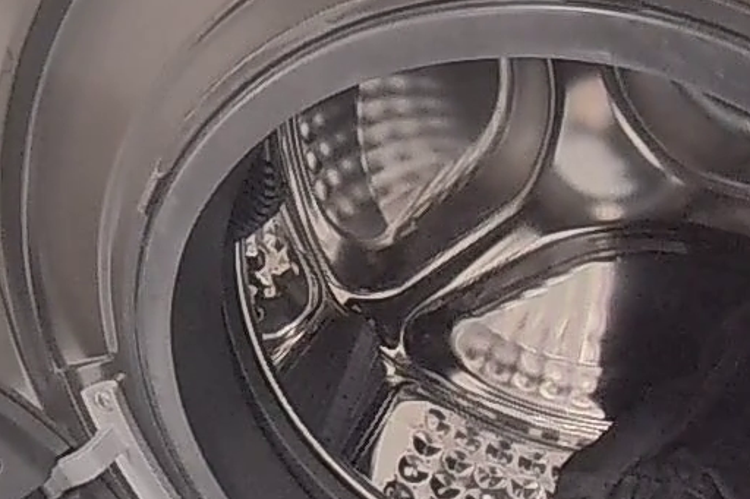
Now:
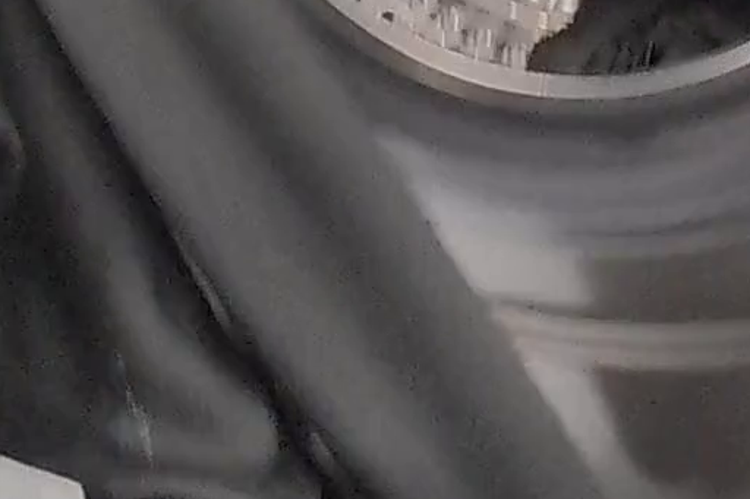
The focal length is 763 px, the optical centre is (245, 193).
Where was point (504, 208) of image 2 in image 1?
out of view
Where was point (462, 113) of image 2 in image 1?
out of view
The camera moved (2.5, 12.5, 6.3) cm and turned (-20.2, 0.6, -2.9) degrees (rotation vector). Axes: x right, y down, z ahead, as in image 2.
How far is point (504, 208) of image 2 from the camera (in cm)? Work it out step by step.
Match in image 1: out of view, so can't triangulate
Depth ≈ 28.9 cm
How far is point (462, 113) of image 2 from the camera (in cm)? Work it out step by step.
Match in image 1: out of view, so can't triangulate
Depth ≈ 33.2 cm
